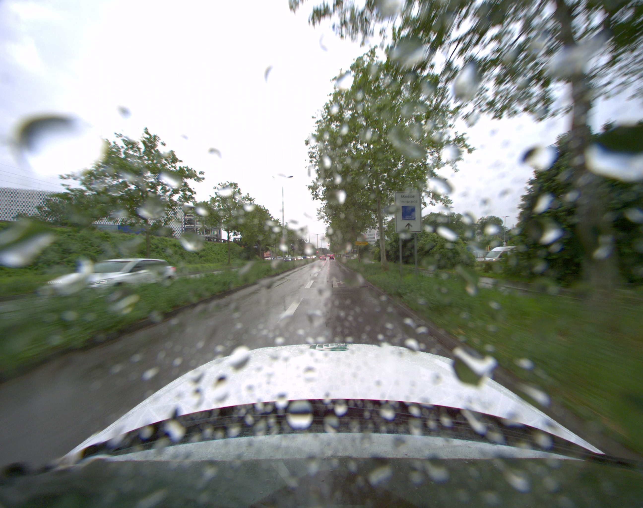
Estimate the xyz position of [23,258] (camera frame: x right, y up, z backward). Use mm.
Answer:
(-26593, -553, -21159)

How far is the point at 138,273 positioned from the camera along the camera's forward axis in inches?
367

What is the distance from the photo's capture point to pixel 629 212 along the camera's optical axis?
29.6 feet

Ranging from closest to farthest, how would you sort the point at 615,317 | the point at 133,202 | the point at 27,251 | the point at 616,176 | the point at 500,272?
1. the point at 615,317
2. the point at 616,176
3. the point at 500,272
4. the point at 133,202
5. the point at 27,251

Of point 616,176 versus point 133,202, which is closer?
point 616,176

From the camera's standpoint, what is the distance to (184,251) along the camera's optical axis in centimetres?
4589

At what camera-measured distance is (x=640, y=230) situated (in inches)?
335

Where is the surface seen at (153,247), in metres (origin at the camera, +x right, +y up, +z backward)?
(-28.19, 0.81, -39.37)

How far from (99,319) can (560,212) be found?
15.0 metres

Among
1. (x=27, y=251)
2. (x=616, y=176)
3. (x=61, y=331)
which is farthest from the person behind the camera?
(x=27, y=251)

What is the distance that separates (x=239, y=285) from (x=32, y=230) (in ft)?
105

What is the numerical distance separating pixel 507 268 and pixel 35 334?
710 inches

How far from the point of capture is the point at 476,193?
9.18 meters

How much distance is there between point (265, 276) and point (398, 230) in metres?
9.10

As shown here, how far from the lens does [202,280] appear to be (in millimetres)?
8724

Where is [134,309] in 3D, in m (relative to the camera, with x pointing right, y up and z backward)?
(-3.93, -1.16, -4.94)

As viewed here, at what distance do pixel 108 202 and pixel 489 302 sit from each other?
66.7 ft

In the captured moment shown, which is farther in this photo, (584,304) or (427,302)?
(427,302)

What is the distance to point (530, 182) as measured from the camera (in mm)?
11149

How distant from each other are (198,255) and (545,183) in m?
53.1

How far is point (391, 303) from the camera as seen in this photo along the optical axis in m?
7.46

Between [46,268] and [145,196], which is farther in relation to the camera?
[46,268]

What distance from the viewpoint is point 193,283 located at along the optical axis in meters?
8.35
